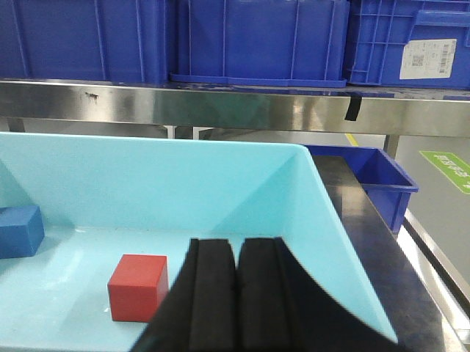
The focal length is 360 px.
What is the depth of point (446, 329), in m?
0.280
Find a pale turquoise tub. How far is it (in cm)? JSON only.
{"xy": [183, 183], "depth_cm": 36.1}
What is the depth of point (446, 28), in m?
0.725
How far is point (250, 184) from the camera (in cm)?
36.2
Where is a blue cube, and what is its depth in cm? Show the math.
Location: (18, 232)
Opposite edges: (22, 206), (22, 257)
Size in the image = 257 − 206 = 51 px
Real size ≈ 4.7 cm
Distance from the camera = focal length × real size ÷ size in the image = 360 × 4.7 ÷ 51 = 33.2 cm
